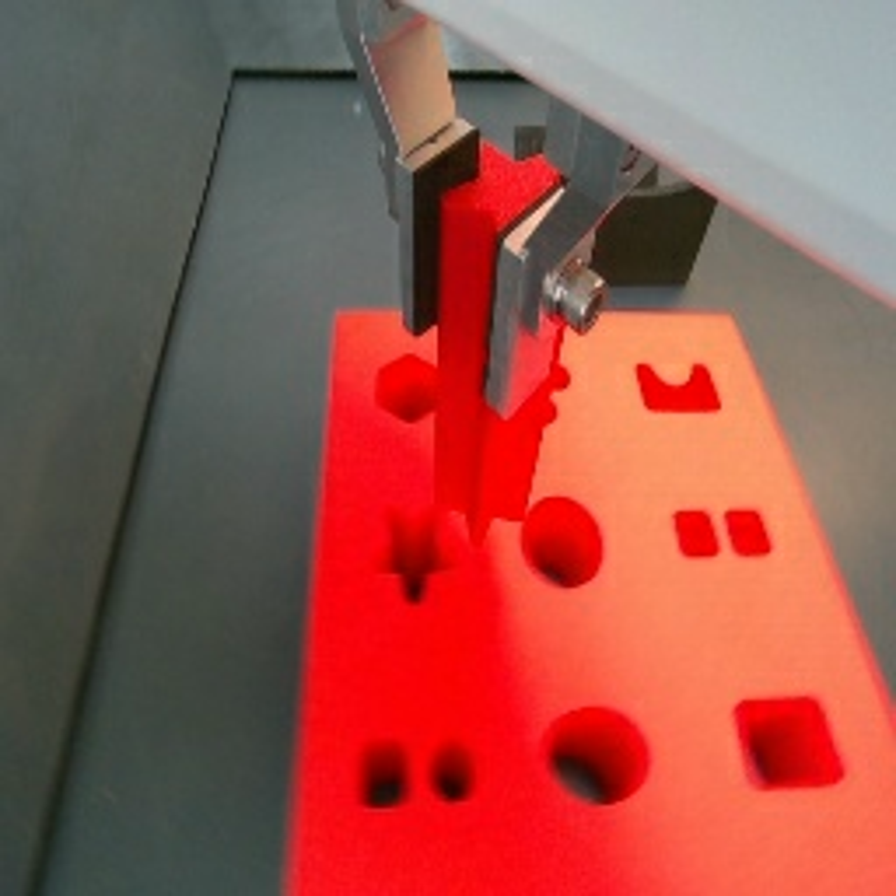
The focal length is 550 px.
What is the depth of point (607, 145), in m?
0.101
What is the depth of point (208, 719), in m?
0.252
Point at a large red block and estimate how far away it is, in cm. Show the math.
Pixel: (663, 680)
Opposite edges: (313, 603), (848, 603)
Apparent size = 848 - 313 = 535 px
Actual size ≈ 23.0 cm
Distance = focal length × actual size / apparent size = 550 × 23.0 / 535 = 23.6 cm
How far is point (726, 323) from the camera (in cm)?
31.7
